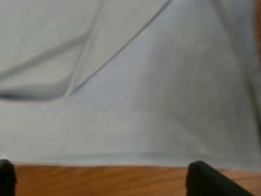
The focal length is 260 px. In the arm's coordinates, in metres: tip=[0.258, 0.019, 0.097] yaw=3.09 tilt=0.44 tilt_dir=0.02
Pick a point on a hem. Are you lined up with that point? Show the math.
Hem: at (85, 156)
Spot straight below the gripper: (166, 66)
Error right in the image ~ -0.067 m
Error up in the image ~ -0.108 m
Image right, in the arm's axes = (cos(yaw), sin(yaw)) = (cos(3.09), sin(3.09)) = (-0.999, 0.052)
Image up, in the arm's axes = (-sin(yaw), cos(yaw)) = (-0.052, -0.999)
Move = error right * image right + error up * image up = -0.067 * (-0.999, 0.052) + (-0.108) * (-0.052, -0.999) = (0.073, 0.104) m
New position = tip + move = (0.258, 0.019) + (0.073, 0.104) = (0.331, 0.123) m
Distance to move = sqrt(0.073**2 + 0.104**2) = 0.127 m
Lined up (within 0.02 m)? 0.127 >= 0.02, so no
